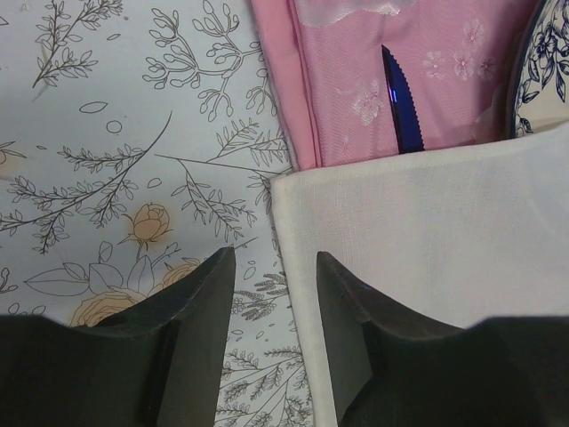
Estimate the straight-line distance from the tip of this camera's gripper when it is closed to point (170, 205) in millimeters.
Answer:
61

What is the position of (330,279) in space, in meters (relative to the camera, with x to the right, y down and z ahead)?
(0.016, 0.019, 0.108)

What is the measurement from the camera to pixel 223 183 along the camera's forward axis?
0.180 meters

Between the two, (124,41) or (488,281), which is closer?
(124,41)

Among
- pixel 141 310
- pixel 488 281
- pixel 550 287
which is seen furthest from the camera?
pixel 550 287

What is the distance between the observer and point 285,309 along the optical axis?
0.687ft

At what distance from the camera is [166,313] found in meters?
0.080

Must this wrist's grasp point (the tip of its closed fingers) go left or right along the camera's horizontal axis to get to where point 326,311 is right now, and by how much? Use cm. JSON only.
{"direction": "right", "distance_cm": 1.8}

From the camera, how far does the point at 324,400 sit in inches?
9.28

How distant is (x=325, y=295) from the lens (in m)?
0.118

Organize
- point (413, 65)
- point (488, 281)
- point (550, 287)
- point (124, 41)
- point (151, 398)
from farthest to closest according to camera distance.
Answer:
1. point (550, 287)
2. point (488, 281)
3. point (413, 65)
4. point (124, 41)
5. point (151, 398)

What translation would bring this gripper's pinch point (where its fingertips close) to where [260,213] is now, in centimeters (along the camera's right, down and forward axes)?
(-0.8, -1.9, 4.2)

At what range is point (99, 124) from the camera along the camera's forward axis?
154mm

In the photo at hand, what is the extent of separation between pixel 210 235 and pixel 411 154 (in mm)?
125

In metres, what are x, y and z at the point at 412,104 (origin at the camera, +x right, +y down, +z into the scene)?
(0.080, -0.067, 0.207)

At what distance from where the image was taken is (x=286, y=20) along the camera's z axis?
0.551 feet

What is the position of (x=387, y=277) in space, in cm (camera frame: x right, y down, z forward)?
(7.0, 3.8, 22.1)

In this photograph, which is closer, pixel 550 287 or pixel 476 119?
pixel 476 119

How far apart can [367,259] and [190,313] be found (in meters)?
0.152

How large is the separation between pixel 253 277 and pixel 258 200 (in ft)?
0.143

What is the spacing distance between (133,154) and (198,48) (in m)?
0.058

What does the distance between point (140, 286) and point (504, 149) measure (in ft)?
0.736

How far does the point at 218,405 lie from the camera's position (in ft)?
0.678

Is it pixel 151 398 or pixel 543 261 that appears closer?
pixel 151 398

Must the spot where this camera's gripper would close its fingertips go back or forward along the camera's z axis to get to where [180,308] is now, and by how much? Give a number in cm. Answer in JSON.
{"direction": "back", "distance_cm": 6.6}

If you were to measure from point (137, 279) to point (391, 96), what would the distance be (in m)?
0.172

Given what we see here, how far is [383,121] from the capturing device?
0.201 meters
